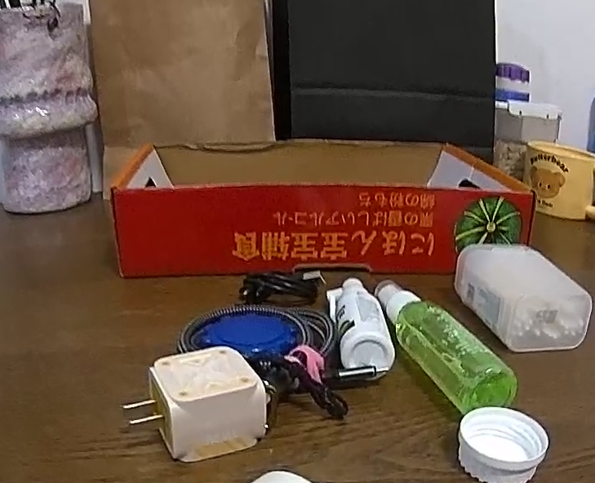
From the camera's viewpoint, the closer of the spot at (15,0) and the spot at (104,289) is the spot at (104,289).
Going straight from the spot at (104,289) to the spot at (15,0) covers 38.0 centimeters.
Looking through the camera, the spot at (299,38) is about 65.9 centimeters away.
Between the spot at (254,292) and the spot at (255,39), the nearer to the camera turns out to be the spot at (254,292).
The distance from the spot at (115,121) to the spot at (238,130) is 14.8 centimeters.
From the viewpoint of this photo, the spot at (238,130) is 70.7 centimeters away.
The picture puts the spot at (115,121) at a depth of 70.3 centimeters.
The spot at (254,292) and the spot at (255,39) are 40.9 centimeters apart.
